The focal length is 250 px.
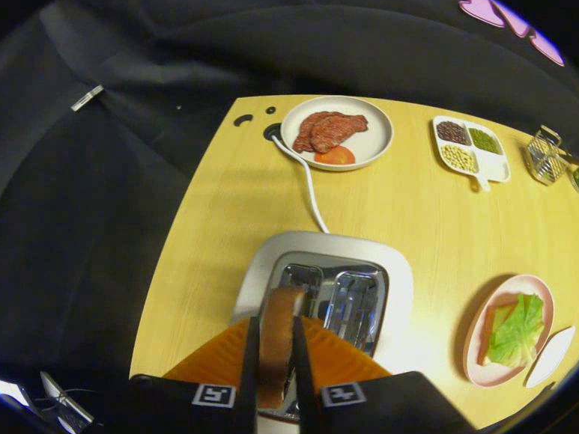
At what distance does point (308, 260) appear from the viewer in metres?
0.161

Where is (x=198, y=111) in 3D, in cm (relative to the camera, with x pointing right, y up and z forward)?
(-26.9, 36.6, 63.9)

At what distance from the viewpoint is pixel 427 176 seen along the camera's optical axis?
35.9cm

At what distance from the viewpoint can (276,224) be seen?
36.9 centimetres

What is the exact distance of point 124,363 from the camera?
493mm

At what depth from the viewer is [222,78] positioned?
20.57 inches

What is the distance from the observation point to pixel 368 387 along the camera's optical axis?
2.41 inches

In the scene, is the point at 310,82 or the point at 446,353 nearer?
the point at 446,353

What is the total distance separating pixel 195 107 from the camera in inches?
24.50

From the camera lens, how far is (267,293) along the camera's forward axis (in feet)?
0.529

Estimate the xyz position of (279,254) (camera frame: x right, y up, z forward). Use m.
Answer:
(-0.007, -0.031, 0.172)

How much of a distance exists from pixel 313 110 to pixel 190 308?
0.472 meters

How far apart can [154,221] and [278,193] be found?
0.481 metres

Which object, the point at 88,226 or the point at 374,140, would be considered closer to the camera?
the point at 374,140

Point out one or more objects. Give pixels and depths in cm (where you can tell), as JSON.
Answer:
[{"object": "small wire basket", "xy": [544, 157]}, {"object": "toaster", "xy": [392, 277], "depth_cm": 14.4}, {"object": "white cord", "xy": [310, 187]}, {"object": "white tray", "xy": [550, 355]}, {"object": "pink plate", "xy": [485, 374]}]

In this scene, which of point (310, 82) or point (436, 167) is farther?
point (310, 82)

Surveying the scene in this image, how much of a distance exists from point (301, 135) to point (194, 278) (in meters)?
0.336

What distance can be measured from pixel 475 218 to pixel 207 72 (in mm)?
686
